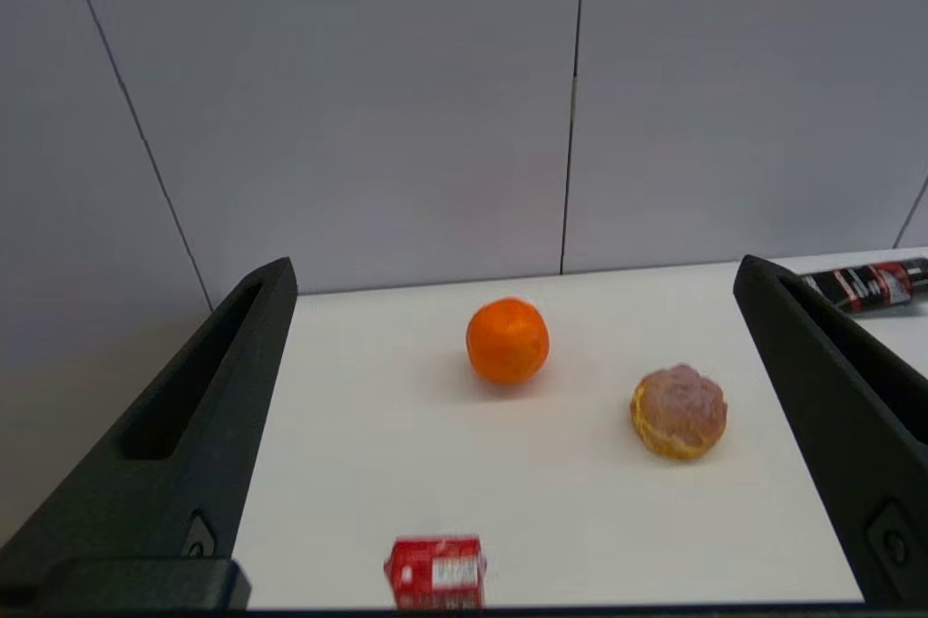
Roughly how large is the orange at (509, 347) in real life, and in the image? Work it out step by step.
Real size ≈ 7.4 cm
Edges: (491, 303), (522, 380)
Apparent size = √((522 − 491)² + (380 − 303)²) = 83 px
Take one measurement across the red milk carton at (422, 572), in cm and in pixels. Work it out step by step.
Real size ≈ 5.5 cm
Edges: (386, 574), (484, 571)
Apparent size = √((484 − 386)² + (574 − 571)²) = 98 px
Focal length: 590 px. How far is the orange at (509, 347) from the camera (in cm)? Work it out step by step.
Depth = focal length × real size / apparent size = 590 × 7.4 / 83 = 52.6 cm
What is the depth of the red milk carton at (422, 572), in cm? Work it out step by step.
Depth = focal length × real size / apparent size = 590 × 5.5 / 98 = 33.1 cm
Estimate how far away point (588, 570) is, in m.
0.408
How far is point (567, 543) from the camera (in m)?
0.425
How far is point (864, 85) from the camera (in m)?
0.564
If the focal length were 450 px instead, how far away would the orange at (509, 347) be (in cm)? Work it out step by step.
Depth = focal length × real size / apparent size = 450 × 7.4 / 83 = 40.1 cm
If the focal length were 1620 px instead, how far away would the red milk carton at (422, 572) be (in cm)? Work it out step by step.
Depth = focal length × real size / apparent size = 1620 × 5.5 / 98 = 90.9 cm
